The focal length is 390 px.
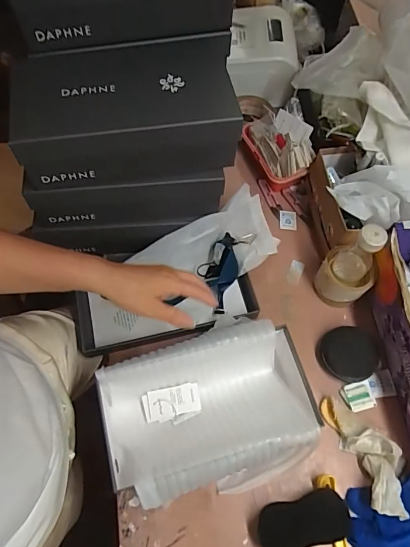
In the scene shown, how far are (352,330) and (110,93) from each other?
0.529m

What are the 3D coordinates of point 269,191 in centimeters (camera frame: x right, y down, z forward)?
(13.6, -17.2, 82.6)

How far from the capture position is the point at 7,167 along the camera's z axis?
3.009 ft

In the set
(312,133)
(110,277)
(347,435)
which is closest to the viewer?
(110,277)

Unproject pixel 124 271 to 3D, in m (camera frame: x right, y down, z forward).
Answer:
(-0.094, -0.003, 0.461)

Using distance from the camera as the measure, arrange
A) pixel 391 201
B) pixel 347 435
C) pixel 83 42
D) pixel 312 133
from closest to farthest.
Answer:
1. pixel 83 42
2. pixel 347 435
3. pixel 391 201
4. pixel 312 133

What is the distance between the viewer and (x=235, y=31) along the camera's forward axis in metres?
0.818

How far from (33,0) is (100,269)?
34.6cm

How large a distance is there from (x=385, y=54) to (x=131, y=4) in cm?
49.5

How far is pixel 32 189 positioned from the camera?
1.838 ft

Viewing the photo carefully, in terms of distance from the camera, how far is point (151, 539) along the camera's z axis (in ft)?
1.803

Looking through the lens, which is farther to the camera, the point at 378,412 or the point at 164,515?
the point at 378,412

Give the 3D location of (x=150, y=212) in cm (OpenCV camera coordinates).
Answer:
(-9.0, -10.0, 64.4)

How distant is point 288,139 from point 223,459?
594 mm

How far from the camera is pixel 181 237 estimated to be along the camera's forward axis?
0.668 m

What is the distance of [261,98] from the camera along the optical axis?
85.6 cm

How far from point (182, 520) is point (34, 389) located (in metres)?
0.294

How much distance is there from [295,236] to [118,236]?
34.6 centimetres

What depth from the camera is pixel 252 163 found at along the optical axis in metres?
0.825

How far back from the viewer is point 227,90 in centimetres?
55.1

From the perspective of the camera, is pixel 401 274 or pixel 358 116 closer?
pixel 401 274

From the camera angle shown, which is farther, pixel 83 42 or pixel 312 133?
pixel 312 133

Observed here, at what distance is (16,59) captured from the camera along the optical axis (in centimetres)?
51.7
